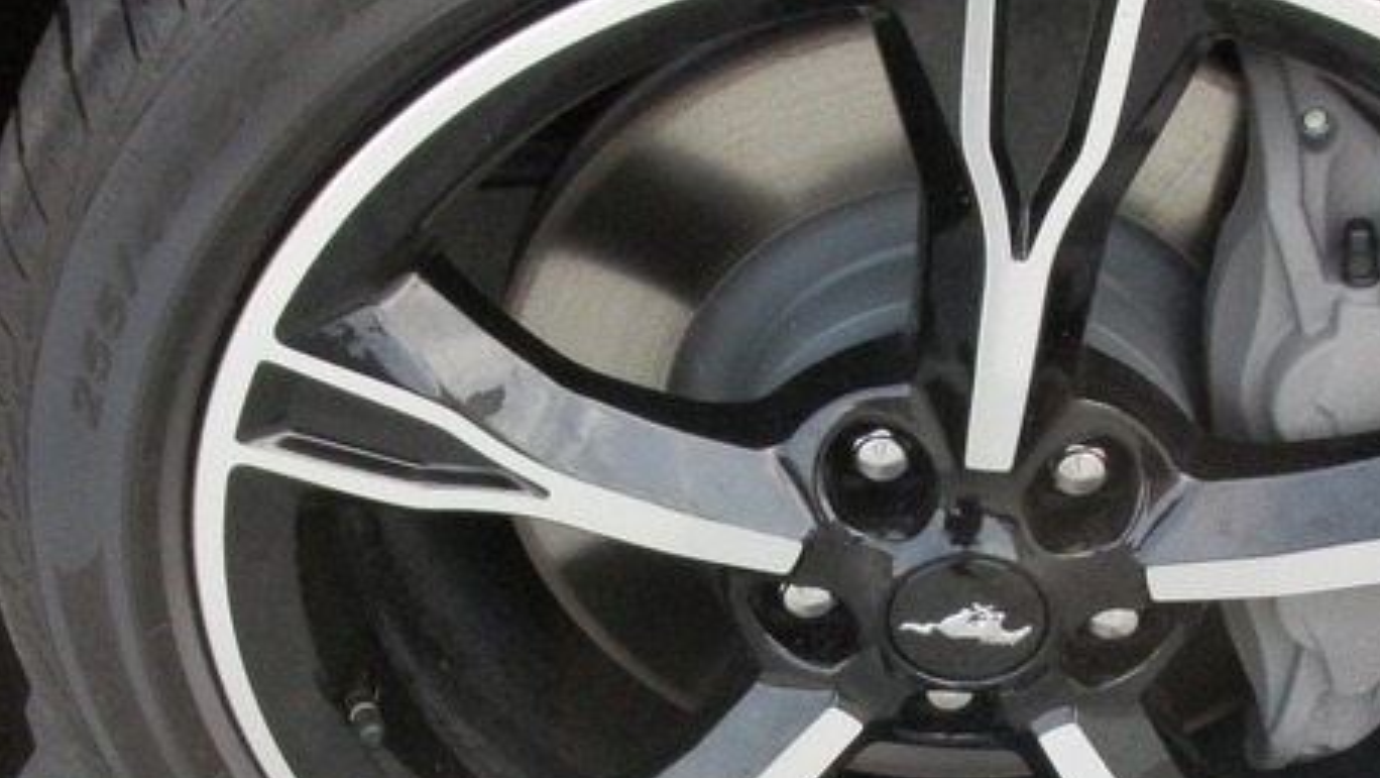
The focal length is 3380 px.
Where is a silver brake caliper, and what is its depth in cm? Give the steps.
Position in the image: (1336, 364)
Edges: (1324, 77), (1342, 749)
Size in pixels = sqrt((1342 - 1324)^2 + (749 - 77)^2) = 672 px
Physical size: about 23.1 cm
Distance from the camera = focal length * physical size / size in pixels = 3380 * 23.1 / 672 = 116.2 cm
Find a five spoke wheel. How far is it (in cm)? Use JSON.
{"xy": [963, 525], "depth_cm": 114.4}
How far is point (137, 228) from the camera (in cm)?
105.3
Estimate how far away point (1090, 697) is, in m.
1.192
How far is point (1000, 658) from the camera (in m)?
1.174
